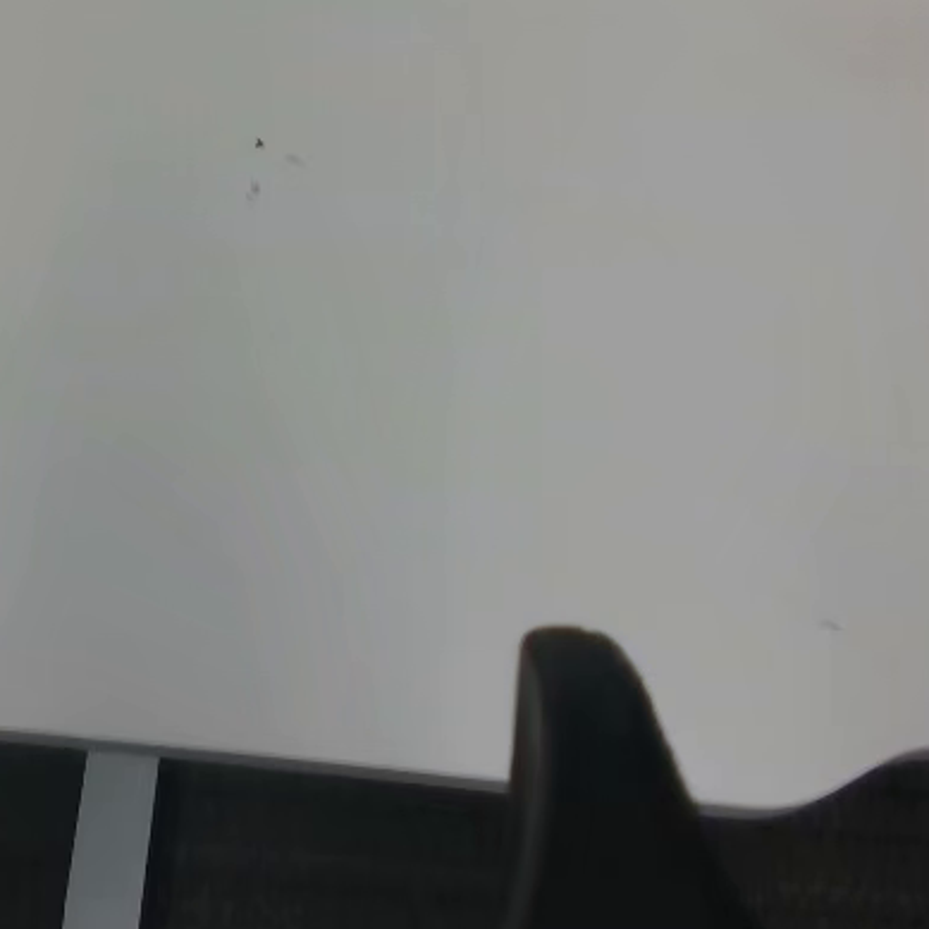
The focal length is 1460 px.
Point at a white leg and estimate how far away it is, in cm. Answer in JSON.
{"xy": [122, 794], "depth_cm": 123.2}
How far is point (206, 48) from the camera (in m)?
0.59
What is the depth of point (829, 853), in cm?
121.2
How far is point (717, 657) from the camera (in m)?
0.48
